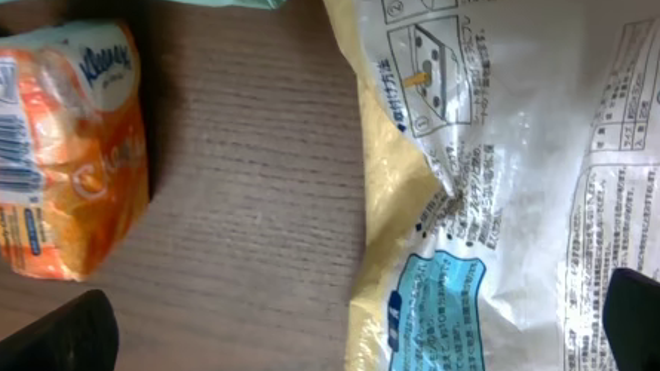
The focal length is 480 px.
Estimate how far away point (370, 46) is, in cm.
12.5
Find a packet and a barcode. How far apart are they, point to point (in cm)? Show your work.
Packet: pixel (46, 82), depth ≈ 12.2 cm
Barcode: pixel (14, 177), depth ≈ 13.2 cm
Offset in the image plane ≈ 2.9 cm
Depth offset = 13.2 - 12.2 = 1.0 cm
Straight-line distance = sqrt(offset in the image plane^2 + depth offset^2) = sqrt(2.9^2 + 1.0^2) = 3.1 cm
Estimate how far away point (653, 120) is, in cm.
13.8
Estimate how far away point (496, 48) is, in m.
0.122
